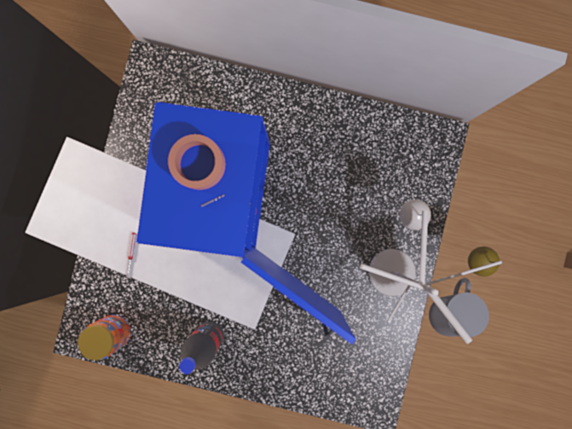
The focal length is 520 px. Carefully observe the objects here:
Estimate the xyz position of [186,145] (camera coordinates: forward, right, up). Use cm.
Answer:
(100.0, -19.0, 13.2)

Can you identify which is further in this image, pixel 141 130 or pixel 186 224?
pixel 141 130

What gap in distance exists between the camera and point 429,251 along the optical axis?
1373 millimetres

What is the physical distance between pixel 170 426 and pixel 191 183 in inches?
64.94

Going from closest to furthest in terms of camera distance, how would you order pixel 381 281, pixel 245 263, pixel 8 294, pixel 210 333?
pixel 245 263 < pixel 210 333 < pixel 381 281 < pixel 8 294

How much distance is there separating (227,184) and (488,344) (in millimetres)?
1709

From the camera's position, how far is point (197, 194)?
1.029 meters

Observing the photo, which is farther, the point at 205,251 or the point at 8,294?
the point at 8,294

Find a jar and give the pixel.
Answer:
(103,338)

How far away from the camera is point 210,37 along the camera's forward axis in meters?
1.283

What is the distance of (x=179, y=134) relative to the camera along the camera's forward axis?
3.386 ft

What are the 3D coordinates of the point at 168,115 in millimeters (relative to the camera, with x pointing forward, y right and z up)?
(1033, -231, 195)

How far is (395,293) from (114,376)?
57.82 inches

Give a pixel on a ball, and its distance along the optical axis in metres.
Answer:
(413, 214), 1.095 metres

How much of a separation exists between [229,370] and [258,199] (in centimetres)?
45.8

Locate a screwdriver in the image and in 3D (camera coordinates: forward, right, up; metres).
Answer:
[131, 251], at (1.367, -0.402, -0.095)

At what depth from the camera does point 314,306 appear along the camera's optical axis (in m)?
1.051

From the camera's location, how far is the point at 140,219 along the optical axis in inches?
40.52

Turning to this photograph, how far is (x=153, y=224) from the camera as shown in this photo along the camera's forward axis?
1.029m

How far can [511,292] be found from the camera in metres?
2.262

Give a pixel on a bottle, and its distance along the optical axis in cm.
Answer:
(201, 347), 116.0 cm
